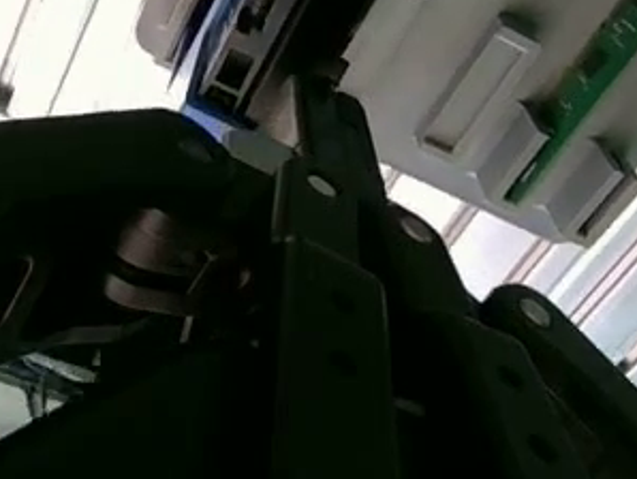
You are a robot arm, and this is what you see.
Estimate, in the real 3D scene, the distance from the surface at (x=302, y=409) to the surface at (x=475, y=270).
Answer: 12.7 inches
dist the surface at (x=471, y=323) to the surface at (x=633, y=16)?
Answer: 9.3 inches
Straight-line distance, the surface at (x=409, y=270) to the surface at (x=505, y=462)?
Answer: 1.5 inches
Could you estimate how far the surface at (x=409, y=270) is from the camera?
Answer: 4.6 inches
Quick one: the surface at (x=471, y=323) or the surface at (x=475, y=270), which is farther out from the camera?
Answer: the surface at (x=475, y=270)
